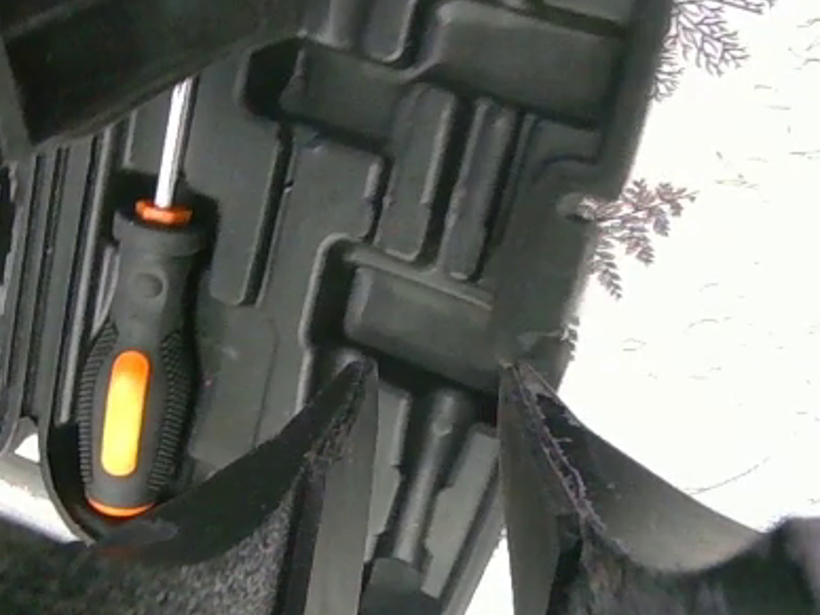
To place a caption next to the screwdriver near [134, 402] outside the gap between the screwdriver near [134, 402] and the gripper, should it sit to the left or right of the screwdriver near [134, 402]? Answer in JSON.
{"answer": "left"}
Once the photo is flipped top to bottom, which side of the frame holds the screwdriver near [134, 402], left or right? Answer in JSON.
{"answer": "left"}
